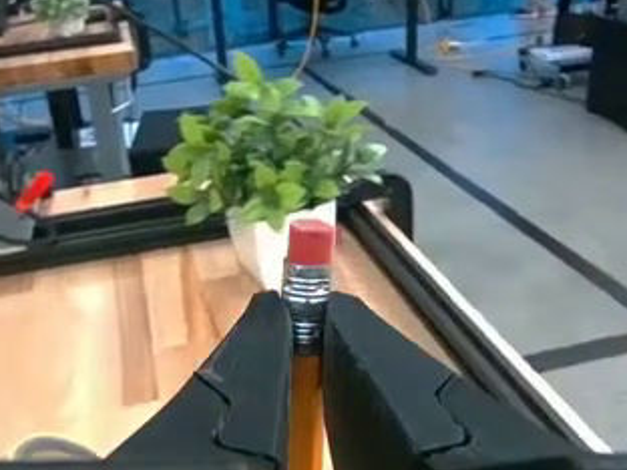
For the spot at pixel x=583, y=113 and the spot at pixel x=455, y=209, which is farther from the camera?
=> The spot at pixel x=583, y=113
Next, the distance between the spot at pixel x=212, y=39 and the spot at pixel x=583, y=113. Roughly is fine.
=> ~2.7 m
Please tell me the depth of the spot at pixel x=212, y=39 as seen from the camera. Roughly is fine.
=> ~4.9 m
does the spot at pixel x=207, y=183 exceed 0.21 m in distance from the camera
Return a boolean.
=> True
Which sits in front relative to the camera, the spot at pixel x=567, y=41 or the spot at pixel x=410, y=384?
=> The spot at pixel x=410, y=384
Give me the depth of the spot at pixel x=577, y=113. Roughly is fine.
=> ~3.5 m
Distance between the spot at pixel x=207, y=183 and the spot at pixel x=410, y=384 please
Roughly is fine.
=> ~0.4 m
